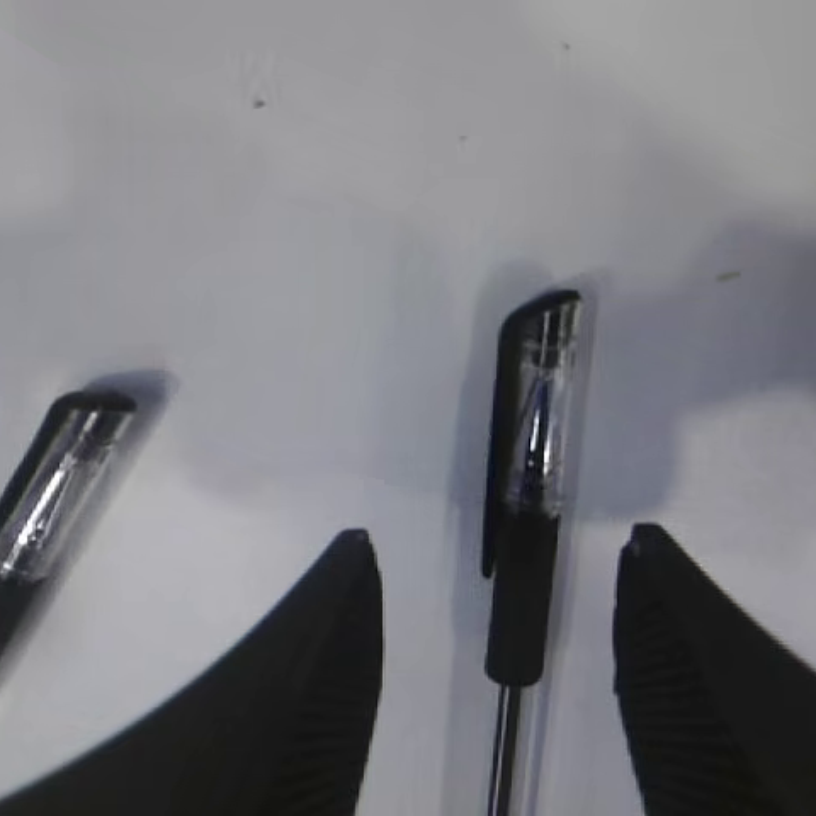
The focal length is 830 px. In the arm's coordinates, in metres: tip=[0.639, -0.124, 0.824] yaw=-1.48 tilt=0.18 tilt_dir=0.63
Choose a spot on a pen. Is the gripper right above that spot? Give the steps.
Pen: at (24, 543)
Spot straight below the gripper: (501, 497)
Gap right in the image ~ -0.082 m
Gap up in the image ~ -0.010 m
Image right, in the arm's axes = (cos(yaw), sin(yaw)) = (cos(-1.48), sin(-1.48)) = (0.091, -0.996)
Image up, in the arm's axes = (-sin(yaw), cos(yaw)) = (0.996, 0.091)
Move = gap right * image right + gap up * image up = -0.082 * (0.091, -0.996) + (-0.010) * (0.996, 0.091) = (-0.017, 0.081) m
New position = tip + move = (0.639, -0.124) + (-0.017, 0.081) = (0.622, -0.043) m
Distance to move = sqrt((-0.017)**2 + 0.081**2) = 0.083 m
Lined up (within 0.02 m)? 0.083 >= 0.02, so no
